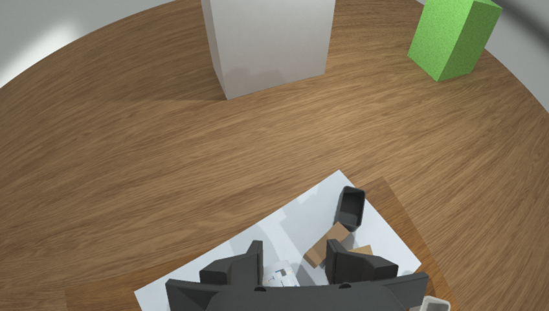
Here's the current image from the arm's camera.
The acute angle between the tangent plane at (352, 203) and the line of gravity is 90°.
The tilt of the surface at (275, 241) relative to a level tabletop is 0°.
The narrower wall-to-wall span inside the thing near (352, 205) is 49 millimeters.
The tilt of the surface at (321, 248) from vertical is 90°.
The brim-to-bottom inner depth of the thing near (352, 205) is 35 millimeters.
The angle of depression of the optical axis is 56°.
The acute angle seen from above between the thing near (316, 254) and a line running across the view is 42°.
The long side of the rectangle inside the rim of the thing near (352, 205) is 86 millimeters.
